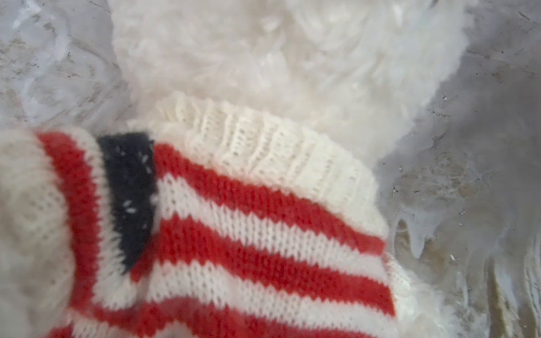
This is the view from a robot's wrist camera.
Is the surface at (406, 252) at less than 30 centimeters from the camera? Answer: Yes.
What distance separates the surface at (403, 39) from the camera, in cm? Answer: Around 10.1 centimeters.
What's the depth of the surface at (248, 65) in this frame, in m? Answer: Around 0.095 meters.
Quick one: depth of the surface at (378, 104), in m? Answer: Around 0.106 meters.
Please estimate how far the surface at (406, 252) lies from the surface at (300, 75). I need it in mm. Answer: Around 130 millimeters.
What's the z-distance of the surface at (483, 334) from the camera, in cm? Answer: Around 17.3 centimeters.
